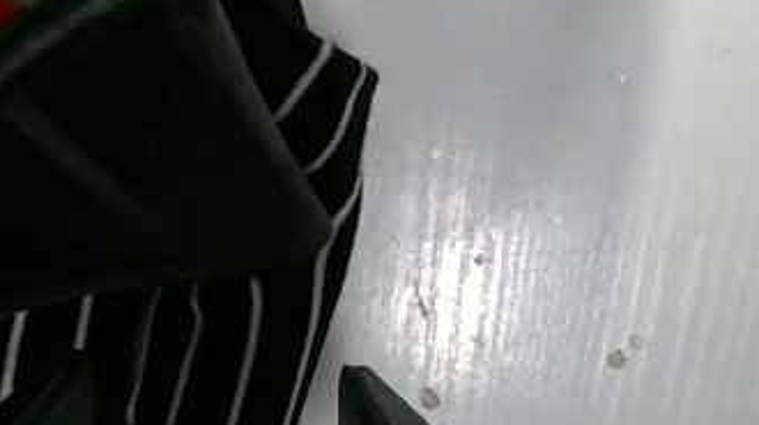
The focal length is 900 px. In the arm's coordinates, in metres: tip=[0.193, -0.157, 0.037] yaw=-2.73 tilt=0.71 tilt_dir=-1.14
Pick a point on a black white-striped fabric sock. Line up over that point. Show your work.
Black white-striped fabric sock: pixel (203, 366)
Spot straight below the gripper: (221, 348)
Error right in the image ≈ -0.004 m
Error up in the image ≈ -0.004 m
Image right, in the arm's axes = (cos(yaw), sin(yaw)) = (cos(-2.73), sin(-2.73)) = (-0.916, -0.400)
Image up, in the arm's axes = (-sin(yaw), cos(yaw)) = (0.400, -0.916)
Move = error right × image right + error up × image up = -0.004 × (-0.916, -0.400) + (-0.004) × (0.400, -0.916) = (0.002, 0.005) m
New position = tip + move = (0.193, -0.157) + (0.002, 0.005) = (0.195, -0.152) m
Distance to move = √(0.002² + 0.005²) = 0.005 m
Lined up before the move (within 0.02 m)? 0.005 < 0.02, so yes
